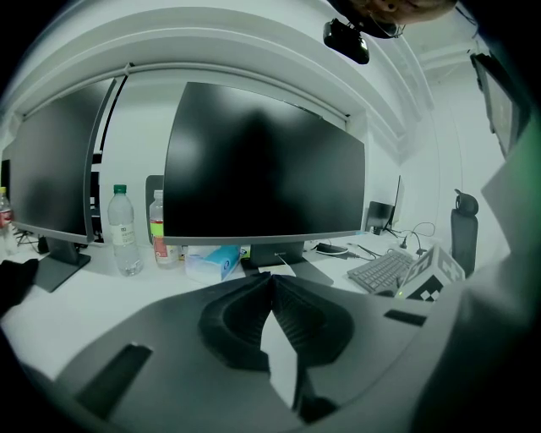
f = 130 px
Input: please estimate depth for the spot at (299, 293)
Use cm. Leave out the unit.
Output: 7.3
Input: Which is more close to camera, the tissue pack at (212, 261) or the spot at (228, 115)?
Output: spot at (228, 115)
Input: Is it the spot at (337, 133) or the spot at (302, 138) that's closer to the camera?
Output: spot at (302, 138)
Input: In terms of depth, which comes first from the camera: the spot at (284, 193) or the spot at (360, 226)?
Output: spot at (284, 193)
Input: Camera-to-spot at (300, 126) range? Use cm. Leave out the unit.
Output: 24.9
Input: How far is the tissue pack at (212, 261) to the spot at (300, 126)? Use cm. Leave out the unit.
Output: 35.3
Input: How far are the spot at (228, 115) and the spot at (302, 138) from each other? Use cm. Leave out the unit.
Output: 16.0
